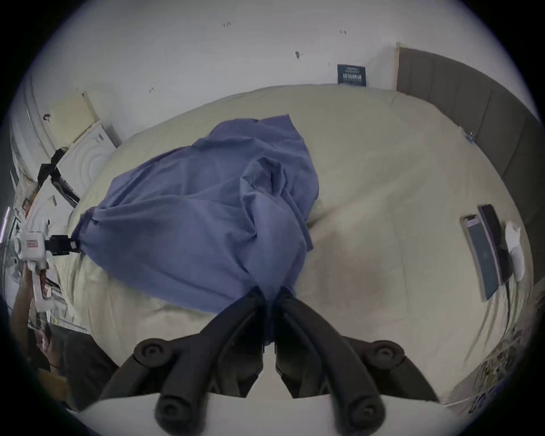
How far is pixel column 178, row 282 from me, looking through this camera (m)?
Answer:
0.172 metres, roughly.
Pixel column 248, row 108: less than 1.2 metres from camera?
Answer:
Yes.
